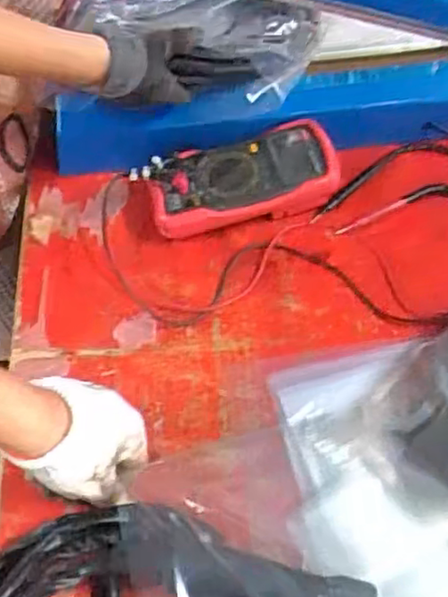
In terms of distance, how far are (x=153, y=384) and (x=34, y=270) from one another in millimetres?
189

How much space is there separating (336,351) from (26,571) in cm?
33.2

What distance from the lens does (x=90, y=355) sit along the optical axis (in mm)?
651

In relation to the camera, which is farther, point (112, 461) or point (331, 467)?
point (331, 467)

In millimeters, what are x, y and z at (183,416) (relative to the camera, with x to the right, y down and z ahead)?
(-37, 108, 614)

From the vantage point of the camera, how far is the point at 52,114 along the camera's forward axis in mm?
708

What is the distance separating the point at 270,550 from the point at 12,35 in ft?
1.524

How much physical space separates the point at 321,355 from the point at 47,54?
1.197 feet

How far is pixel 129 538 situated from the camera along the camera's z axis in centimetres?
51.9

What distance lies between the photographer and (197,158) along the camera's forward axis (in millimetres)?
708

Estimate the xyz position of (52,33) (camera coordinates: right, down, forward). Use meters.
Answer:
(-0.147, -0.227, 0.578)

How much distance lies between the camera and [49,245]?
72.4 centimetres

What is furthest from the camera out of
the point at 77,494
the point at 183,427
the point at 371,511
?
the point at 183,427

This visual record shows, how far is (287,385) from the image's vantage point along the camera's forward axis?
2.049ft

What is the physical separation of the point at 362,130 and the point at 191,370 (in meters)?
0.350

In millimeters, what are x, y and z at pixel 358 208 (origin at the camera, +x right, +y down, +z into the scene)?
(146, -97, 733)

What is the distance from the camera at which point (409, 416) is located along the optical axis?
54.0cm

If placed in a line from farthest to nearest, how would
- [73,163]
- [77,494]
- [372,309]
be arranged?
[73,163]
[372,309]
[77,494]

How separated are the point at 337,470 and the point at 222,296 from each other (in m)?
0.208

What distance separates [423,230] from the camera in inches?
28.40

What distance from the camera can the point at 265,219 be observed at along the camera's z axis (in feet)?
2.380

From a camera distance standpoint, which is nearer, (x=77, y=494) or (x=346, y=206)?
(x=77, y=494)

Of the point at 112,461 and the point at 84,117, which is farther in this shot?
the point at 84,117
